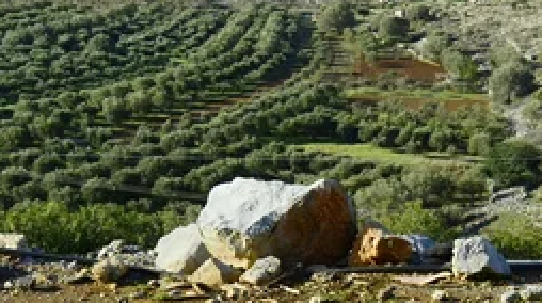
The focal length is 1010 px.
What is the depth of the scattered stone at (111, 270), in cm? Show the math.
Edge pixels: (90, 271), (128, 271)
Real span ≈ 33.8 cm
Span in the image = 128 − 90 = 38 px
Distance = focal length × real span / span in the image = 1010 × 33.8 / 38 = 898.4 cm
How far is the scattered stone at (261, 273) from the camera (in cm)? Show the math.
Edge pixels: (241, 282), (279, 259)
Real span ≈ 38.8 cm
Span in the image = √((279 − 241)² + (282 − 259)²) = 44 px
Distance = focal length × real span / span in the image = 1010 × 38.8 / 44 = 890.6 cm
